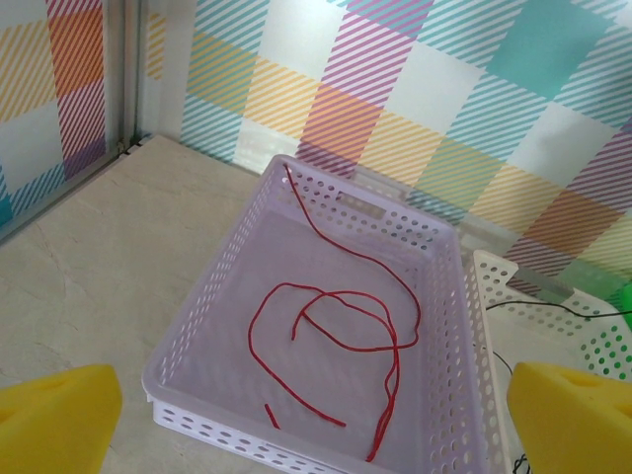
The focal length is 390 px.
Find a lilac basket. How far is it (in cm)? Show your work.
Location: (207, 389)
Edge pixels: (199, 280), (478, 390)
Size in pixels = sqrt((478 - 199)^2 + (390 - 280)^2) = 300 px
Actual size ≈ 25.3 cm
Depth = focal length * actual size / size in pixels = 390 * 25.3 / 300 = 32.9 cm
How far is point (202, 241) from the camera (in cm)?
46.0
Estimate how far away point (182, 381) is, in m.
0.333
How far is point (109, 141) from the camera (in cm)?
58.0
